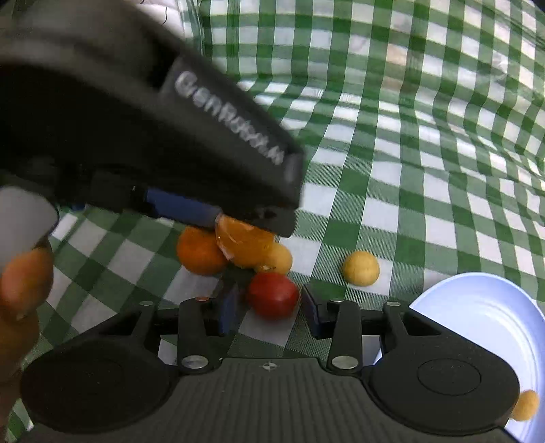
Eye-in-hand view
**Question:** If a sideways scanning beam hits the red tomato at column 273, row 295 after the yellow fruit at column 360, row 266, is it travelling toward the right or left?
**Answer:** left

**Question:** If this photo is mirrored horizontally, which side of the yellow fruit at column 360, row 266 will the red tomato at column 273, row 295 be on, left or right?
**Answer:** right

